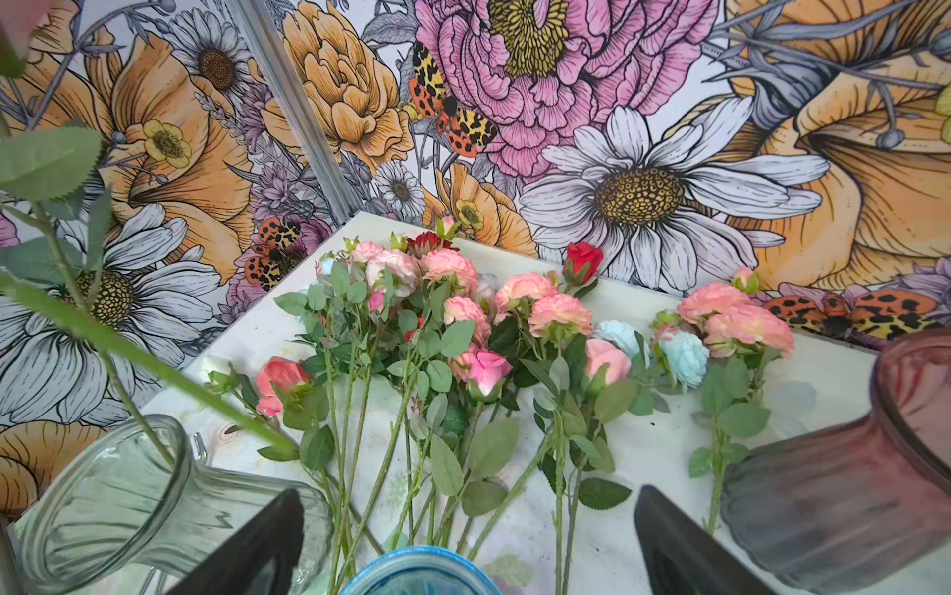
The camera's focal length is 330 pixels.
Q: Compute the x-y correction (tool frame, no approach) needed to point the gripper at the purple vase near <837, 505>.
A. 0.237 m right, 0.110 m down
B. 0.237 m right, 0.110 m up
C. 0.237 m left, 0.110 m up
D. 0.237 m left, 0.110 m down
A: A
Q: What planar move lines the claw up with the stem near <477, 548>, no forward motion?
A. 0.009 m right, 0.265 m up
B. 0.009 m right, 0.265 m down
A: B
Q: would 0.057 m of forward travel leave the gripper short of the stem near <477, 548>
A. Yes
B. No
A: A
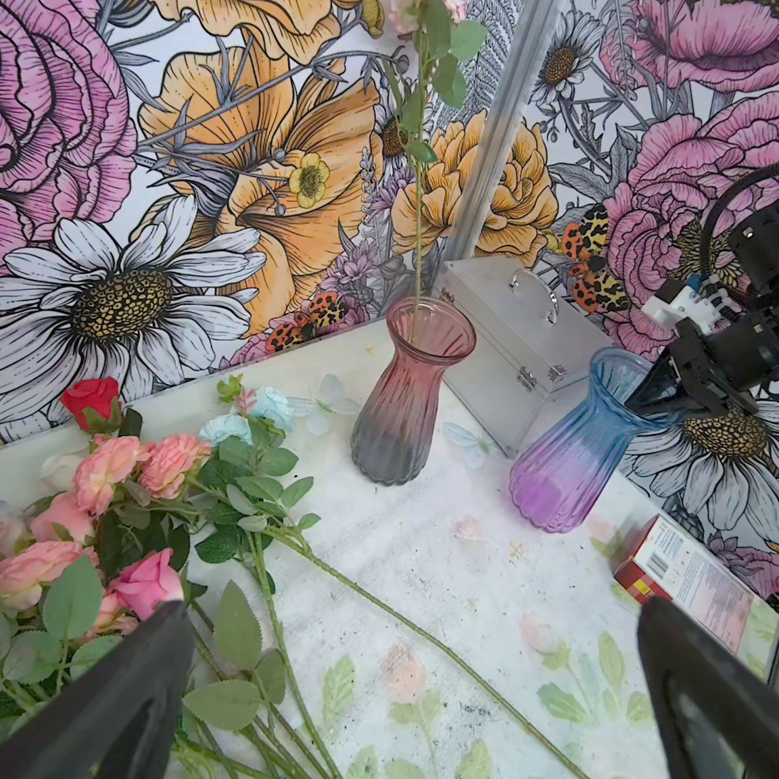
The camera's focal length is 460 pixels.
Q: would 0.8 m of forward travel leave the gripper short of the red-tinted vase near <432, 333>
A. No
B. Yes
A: A
